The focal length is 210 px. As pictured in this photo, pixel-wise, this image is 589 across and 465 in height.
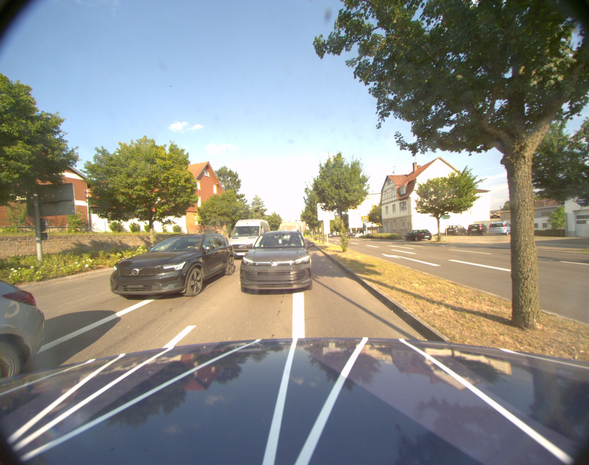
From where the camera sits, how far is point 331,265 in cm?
1026

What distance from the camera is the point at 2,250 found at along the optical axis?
532 inches

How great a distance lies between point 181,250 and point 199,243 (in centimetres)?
128

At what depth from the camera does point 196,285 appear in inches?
211

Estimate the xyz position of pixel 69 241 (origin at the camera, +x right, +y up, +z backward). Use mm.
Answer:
(-18238, -507, -16675)

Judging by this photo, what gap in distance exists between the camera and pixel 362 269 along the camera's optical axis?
26.7ft

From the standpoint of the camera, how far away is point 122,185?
12619mm

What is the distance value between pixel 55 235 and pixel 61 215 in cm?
1210

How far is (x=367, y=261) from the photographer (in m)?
10.1

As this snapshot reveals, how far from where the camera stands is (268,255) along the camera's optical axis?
556 centimetres

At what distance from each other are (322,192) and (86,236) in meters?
20.8

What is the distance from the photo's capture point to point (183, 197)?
51.1 feet

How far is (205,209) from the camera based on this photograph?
24.4m

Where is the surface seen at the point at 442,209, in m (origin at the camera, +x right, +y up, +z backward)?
(15.39, 2.61, -21.67)

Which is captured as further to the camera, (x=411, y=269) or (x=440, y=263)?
(x=440, y=263)

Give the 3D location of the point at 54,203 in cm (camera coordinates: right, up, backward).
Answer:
(-1084, 142, -932)

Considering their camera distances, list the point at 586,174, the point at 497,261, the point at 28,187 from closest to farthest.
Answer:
the point at 28,187, the point at 497,261, the point at 586,174

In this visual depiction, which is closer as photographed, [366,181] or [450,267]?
[450,267]

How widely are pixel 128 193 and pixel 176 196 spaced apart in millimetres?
2990

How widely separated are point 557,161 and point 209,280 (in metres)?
17.9

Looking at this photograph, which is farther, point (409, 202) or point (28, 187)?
point (409, 202)

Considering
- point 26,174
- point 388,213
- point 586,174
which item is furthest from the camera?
point 388,213

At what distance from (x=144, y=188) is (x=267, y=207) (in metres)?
37.7
